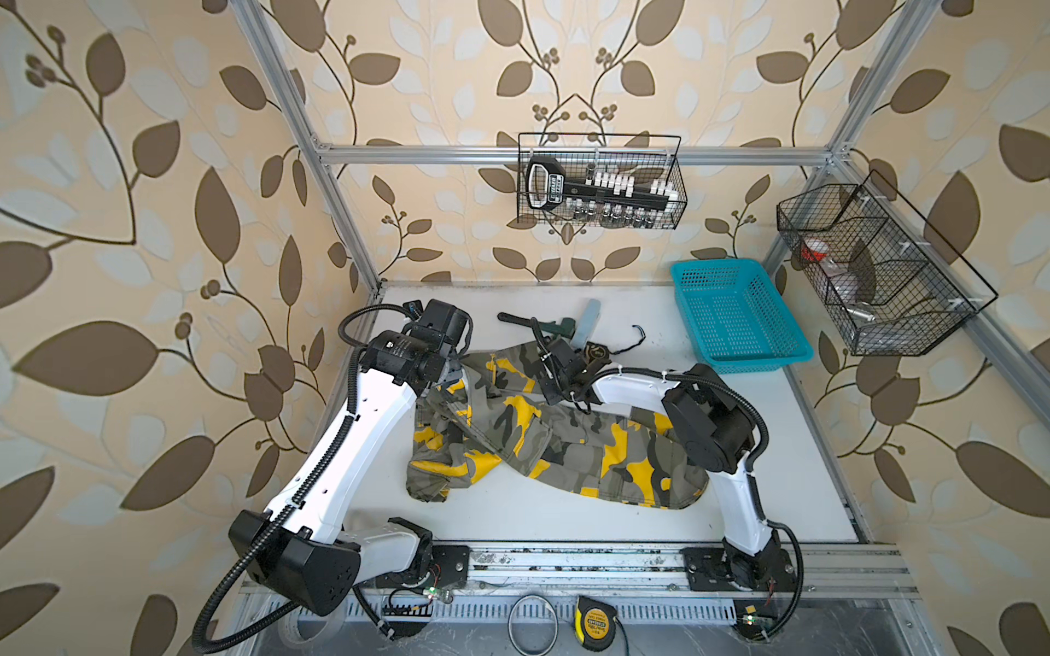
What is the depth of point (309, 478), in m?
0.413
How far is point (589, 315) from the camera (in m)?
1.109
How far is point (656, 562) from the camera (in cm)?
76.8
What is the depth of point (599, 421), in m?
0.910
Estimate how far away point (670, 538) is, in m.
0.791
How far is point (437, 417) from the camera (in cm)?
87.5
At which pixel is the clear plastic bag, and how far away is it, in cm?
(851, 291), 81.4 cm
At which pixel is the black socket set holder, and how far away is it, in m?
(549, 183), 0.859 m
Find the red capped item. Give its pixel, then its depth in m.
(816, 250), 0.821 m
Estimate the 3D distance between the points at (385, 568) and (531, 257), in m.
0.840
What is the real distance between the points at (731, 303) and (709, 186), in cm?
35.8
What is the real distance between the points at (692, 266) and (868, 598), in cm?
82.4
